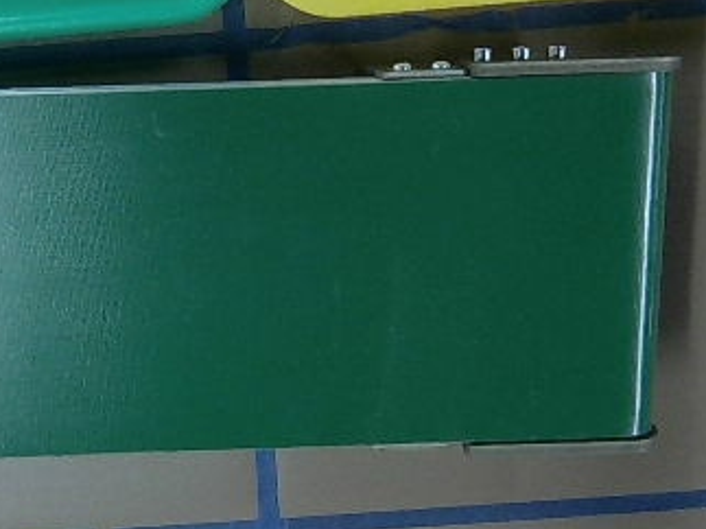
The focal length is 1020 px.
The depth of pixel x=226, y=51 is 446 mm.
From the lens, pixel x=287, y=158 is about 392 mm away.
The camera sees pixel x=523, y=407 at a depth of 424 mm.
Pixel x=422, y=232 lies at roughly 403 mm from the camera.
